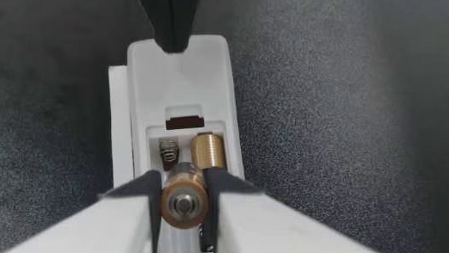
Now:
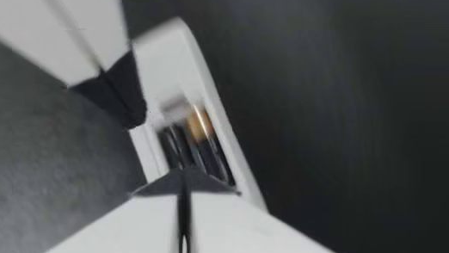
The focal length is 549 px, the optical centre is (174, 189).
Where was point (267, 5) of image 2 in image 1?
[321, 54]
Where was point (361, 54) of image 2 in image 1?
[413, 147]
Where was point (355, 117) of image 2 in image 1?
[388, 215]
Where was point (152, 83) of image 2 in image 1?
[167, 83]
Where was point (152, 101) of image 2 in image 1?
[159, 105]
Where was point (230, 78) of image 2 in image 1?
[254, 117]
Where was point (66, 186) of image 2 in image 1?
[6, 169]
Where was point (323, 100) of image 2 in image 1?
[356, 182]
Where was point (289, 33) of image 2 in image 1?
[337, 93]
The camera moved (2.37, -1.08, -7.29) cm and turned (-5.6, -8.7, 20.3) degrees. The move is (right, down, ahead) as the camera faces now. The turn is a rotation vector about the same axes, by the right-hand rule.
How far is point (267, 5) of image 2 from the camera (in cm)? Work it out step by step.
Same point in image 1: (321, 54)
Lens distortion: small
With the camera's turn undone = (321, 54) rotated by (5.6, 8.7, -20.3) degrees = (348, -74)
Shift in x = 348 - 267 = 81 px
Pixels from centre = 348 - 174 = 174 px
Depth = (focal length * move right - pixels from centre * move ahead) / shift = (549 * 2.37 - 174 * (-7.29)) / 81 = (1301.13 - (-1268.46)) / 81 = 2569.59 / 81 = 31.7 cm
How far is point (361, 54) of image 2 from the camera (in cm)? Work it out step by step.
Same point in image 1: (413, 147)
Lens distortion: small
With the camera's turn undone = (413, 147) rotated by (5.6, 8.7, -20.3) degrees = (481, -17)
Shift in x = 481 - 361 = 120 px
Pixels from centre = 481 - 174 = 307 px
Depth = (focal length * move right - pixels from centre * move ahead) / shift = (549 * 2.37 - 307 * (-7.29)) / 120 = (1301.13 - (-2238.03)) / 120 = 3539.16 / 120 = 29.5 cm
